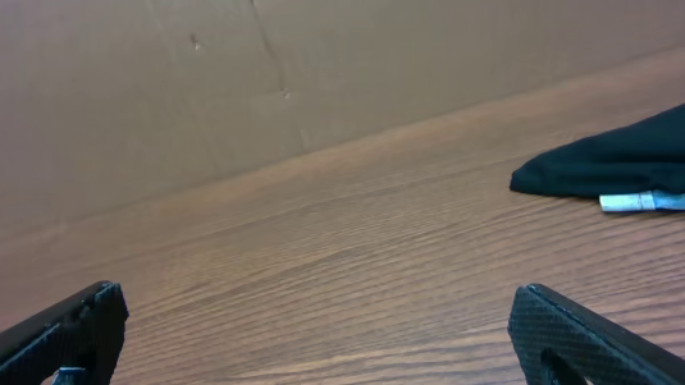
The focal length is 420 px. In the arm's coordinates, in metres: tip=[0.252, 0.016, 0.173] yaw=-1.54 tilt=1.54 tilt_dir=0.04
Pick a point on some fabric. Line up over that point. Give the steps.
Fabric: pixel (667, 154)
Where the gripper would land: below the image
Gap right in the image ≈ 0.241 m
Gap up in the image ≈ 0.227 m
Image right, in the arm's axes = (cos(yaw), sin(yaw)) = (cos(-1.54), sin(-1.54)) = (0.031, -1.000)
Image up, in the arm's axes = (-sin(yaw), cos(yaw)) = (1.000, 0.031)
Move = gap right × image right + gap up × image up = 0.241 × (0.031, -1.000) + 0.227 × (1.000, 0.031) = (0.234, -0.234) m
Target = tip + move = (0.252, 0.016) + (0.234, -0.234) = (0.486, -0.218) m
Length of the move = √(0.234² + (-0.234)²) = 0.331 m
Lined up to begin with (within 0.02 m)? 0.331 ≥ 0.02, so no
